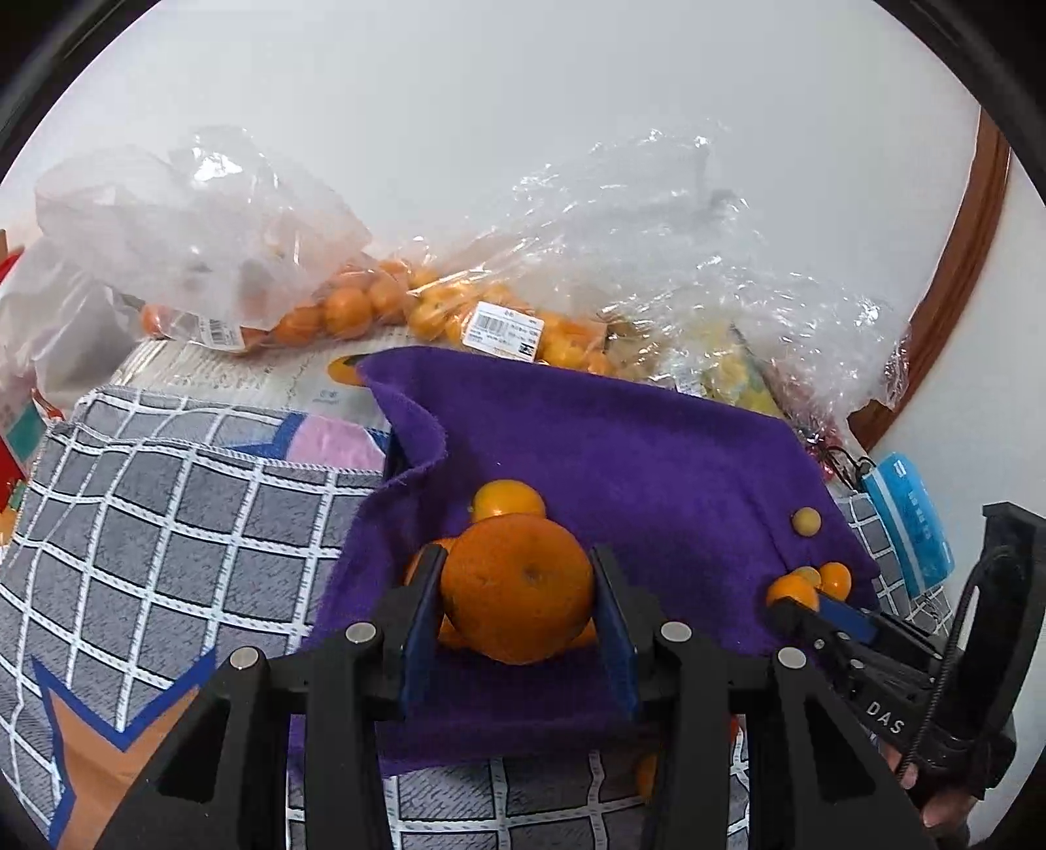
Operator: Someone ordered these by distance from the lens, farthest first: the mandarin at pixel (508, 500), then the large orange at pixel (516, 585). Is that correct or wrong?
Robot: Correct
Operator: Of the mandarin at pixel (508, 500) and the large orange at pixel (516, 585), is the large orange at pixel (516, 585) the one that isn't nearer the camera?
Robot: No
